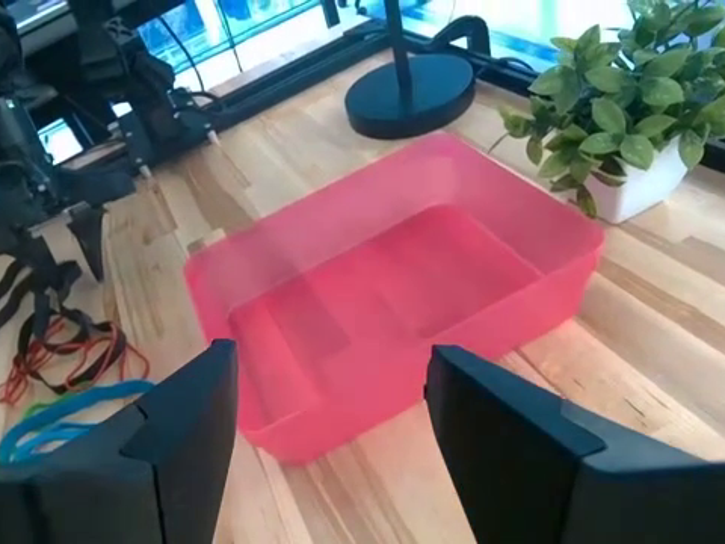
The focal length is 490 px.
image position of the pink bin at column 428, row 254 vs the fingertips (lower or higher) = higher
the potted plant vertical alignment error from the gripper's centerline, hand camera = 5.3cm up
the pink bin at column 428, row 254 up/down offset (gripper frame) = 7.6cm down
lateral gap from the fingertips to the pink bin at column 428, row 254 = 10.6cm to the right
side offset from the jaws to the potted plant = 20.1cm to the right
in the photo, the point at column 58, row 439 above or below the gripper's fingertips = below
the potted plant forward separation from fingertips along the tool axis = 21.9cm
